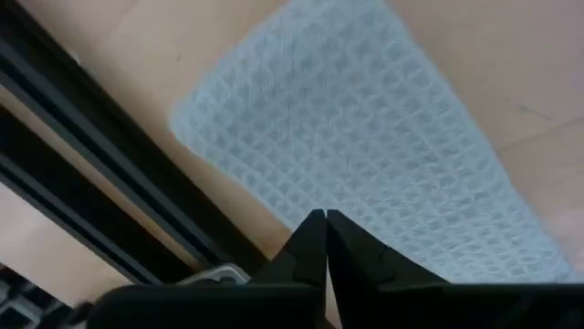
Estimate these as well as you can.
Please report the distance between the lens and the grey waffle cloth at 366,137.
It's roughly 0.137 m from the lens.
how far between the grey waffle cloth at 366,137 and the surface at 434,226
About 0.068 m, straight-line.
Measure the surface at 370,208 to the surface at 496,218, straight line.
approx 0.066 m
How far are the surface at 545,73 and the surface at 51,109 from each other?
About 0.215 m apart.
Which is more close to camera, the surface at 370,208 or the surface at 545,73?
The surface at 545,73 is closer to the camera.
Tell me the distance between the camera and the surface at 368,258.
Roughly 0.069 m from the viewpoint.
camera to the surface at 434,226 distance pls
It's 0.162 m away.
